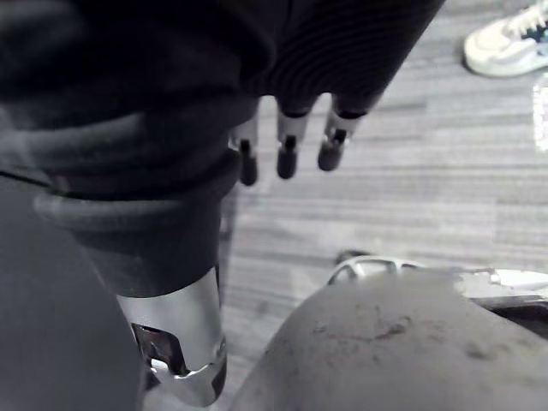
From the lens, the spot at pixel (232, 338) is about 63.0 cm away.
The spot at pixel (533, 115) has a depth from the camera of 45.0 cm.
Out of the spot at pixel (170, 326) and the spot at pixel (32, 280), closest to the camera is the spot at pixel (170, 326).
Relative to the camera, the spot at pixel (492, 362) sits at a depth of 7.3 cm.
